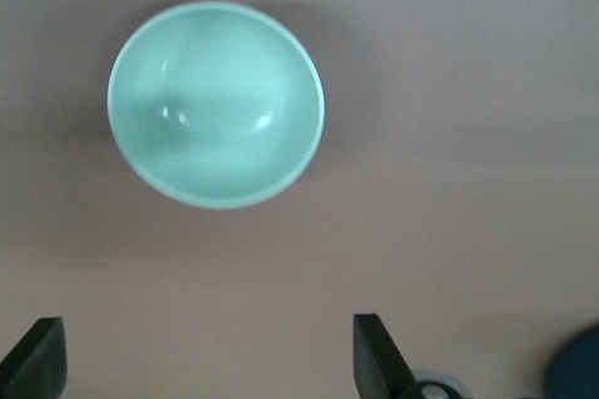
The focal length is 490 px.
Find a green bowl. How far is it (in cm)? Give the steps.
Pixel: (216, 100)
Edges: (108, 104), (322, 104)
Size in the image = 322 − 108 = 214 px
Physical size ≈ 14.2 cm
Distance = focal length × physical size / size in the image = 490 × 14.2 / 214 = 32.5 cm
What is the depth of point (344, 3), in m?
0.323
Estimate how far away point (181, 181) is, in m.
0.350
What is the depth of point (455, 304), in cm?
42.3
